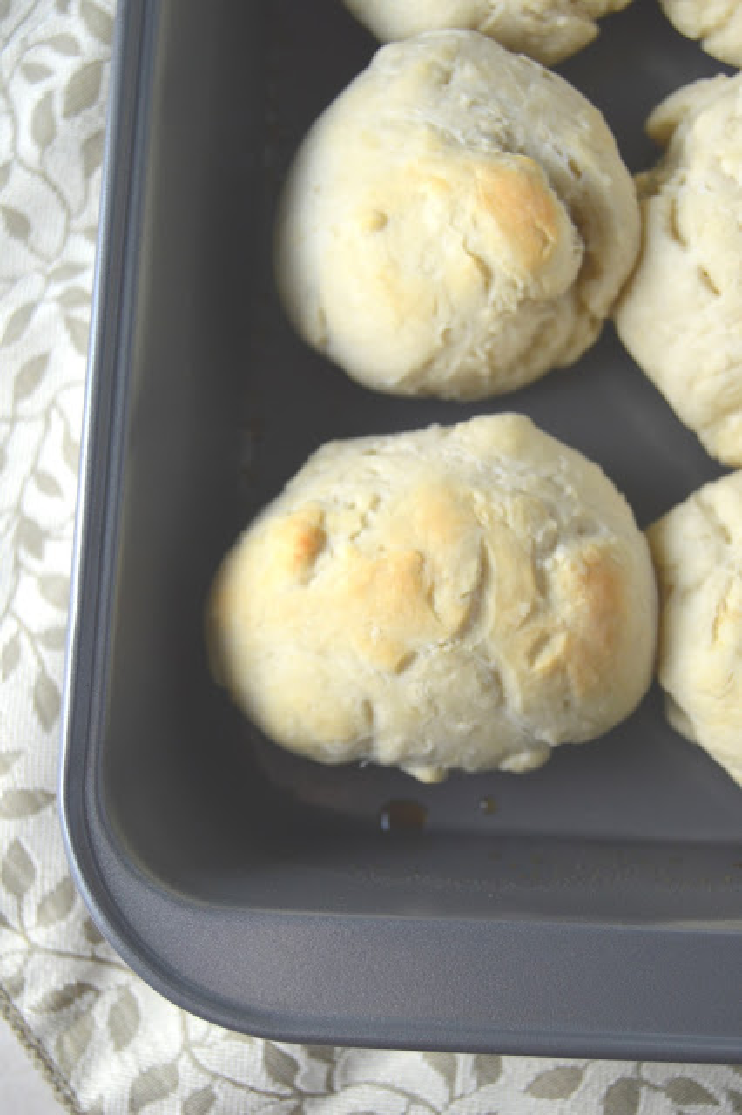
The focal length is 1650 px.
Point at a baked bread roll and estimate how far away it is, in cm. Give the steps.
Location: (438, 603)
Endpoints: (211, 628), (654, 579)
Apparent size = sqrt((654 - 211)^2 + (628 - 579)^2) = 446 px
Real size: about 8.3 cm
Depth = focal length * real size / apparent size = 1650 * 8.3 / 446 = 30.7 cm
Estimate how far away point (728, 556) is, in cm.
32.0
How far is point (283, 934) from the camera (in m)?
0.28
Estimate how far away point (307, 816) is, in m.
0.33
